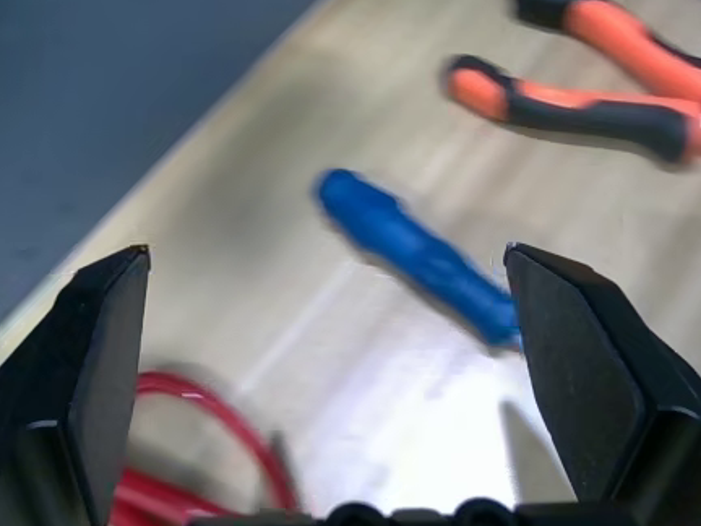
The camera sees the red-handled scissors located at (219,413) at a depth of 22.0 centimeters.
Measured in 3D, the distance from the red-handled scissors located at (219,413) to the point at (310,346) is 3.9 centimeters.
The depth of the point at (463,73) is 26.0 centimeters.
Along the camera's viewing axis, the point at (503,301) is 21.6 centimeters out.
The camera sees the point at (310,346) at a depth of 22.7 centimeters.
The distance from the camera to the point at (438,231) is 23.8 centimeters.
